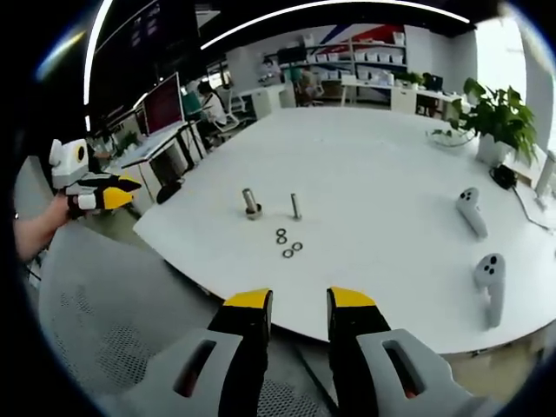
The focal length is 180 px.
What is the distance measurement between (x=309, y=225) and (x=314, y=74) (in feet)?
19.727

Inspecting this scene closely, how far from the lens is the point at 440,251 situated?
0.807 ft

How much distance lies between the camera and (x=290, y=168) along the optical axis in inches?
20.43

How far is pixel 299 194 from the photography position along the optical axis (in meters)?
0.426

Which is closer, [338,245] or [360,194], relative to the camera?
[338,245]

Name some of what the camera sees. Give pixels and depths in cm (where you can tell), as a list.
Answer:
- plant pot [492, 149]
- thick bolt [251, 205]: 37.1 cm
- white worktop [366, 165]: 47.6 cm
- thin stud [296, 207]: 34.7 cm

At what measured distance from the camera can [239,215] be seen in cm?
41.0

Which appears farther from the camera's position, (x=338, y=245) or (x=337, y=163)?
(x=337, y=163)

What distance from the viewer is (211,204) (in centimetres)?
46.3

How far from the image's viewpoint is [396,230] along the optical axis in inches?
11.88

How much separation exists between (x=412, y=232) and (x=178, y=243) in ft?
1.648

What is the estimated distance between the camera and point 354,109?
95.4 centimetres

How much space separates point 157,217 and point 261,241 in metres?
0.396

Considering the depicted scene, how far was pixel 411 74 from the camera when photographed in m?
2.024

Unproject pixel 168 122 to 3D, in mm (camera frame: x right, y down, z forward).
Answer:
(-571, -408, 646)

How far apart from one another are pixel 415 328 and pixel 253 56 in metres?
6.865

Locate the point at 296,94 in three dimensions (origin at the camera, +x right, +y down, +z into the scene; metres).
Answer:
(0.117, -2.807, 3.856)

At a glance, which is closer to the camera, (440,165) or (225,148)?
(440,165)
